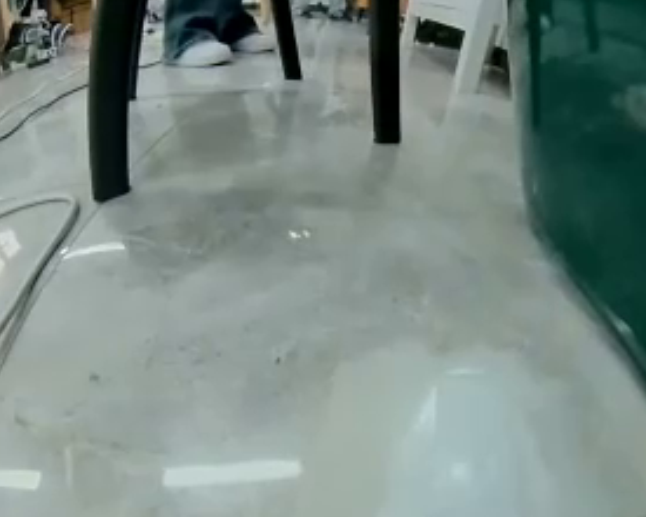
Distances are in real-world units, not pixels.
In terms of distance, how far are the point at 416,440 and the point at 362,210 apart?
0.225 m

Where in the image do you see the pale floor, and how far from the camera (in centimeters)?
(184, 365), 20.8 centimeters

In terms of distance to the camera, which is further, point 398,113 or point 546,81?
point 398,113

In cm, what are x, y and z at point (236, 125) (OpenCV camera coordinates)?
(-12.7, -18.6, 53.7)

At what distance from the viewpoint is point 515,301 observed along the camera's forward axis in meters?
0.236

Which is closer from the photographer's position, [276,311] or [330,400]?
[330,400]

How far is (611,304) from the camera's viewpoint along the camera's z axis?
0.657 feet

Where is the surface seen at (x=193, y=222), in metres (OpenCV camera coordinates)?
(-0.111, -0.033, 0.330)

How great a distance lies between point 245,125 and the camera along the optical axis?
536 mm

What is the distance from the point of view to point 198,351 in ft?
0.710

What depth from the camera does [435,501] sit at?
0.439 ft

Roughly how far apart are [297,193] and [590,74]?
0.267m

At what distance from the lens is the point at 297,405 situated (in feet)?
0.596

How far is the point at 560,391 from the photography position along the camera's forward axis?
0.557 ft

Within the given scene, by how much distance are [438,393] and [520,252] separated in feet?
0.583

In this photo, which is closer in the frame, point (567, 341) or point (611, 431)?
point (611, 431)

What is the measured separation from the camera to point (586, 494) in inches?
4.61

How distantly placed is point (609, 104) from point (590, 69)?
0.030 meters
